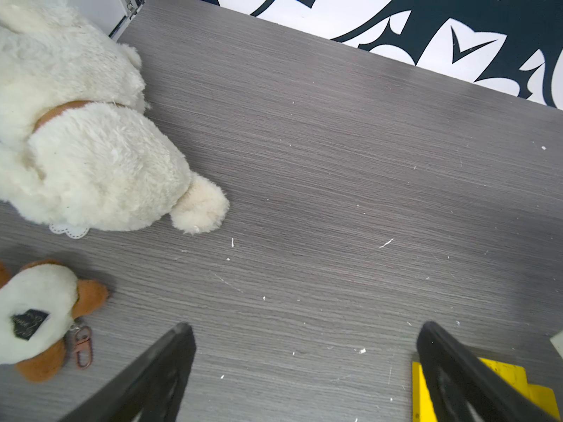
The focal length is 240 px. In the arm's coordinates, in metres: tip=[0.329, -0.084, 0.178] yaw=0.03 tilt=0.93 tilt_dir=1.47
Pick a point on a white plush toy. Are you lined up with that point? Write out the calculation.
White plush toy: pixel (85, 166)
Spot straight below the gripper: (272, 331)
Offset right in the picture ~ -0.153 m
Offset up in the picture ~ 0.107 m
Picture right, in the arm's axes = (cos(yaw), sin(yaw)) = (cos(0.03), sin(0.03)) = (1.000, 0.030)
Picture up, in the arm's axes = (-sin(yaw), cos(yaw)) = (-0.030, 1.000)
Move = offset right * picture right + offset up * picture up = -0.153 * (1.000, 0.030) + 0.107 * (-0.030, 1.000) = (-0.156, 0.102) m
Goal = tip + move = (0.329, -0.084) + (-0.156, 0.102) = (0.173, 0.018) m
Distance to move = sqrt((-0.156)**2 + 0.102**2) = 0.186 m
Lined up (within 0.02 m)? 0.186 >= 0.02, so no
